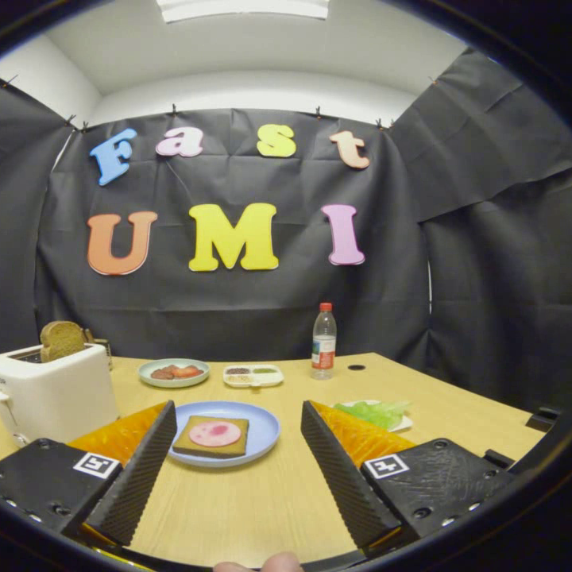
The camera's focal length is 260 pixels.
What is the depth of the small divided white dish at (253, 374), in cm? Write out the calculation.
Real span ≈ 16.3 cm
Edge pixels: (222, 377), (283, 375)
Span in the image = √((283 − 222)² + (377 − 375)²) = 61 px
Distance from the camera = focal length × real span / span in the image = 260 × 16.3 / 61 = 69.5 cm
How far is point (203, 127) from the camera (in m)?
1.015
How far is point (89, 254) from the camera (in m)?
0.922
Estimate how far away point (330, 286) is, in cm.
103.0
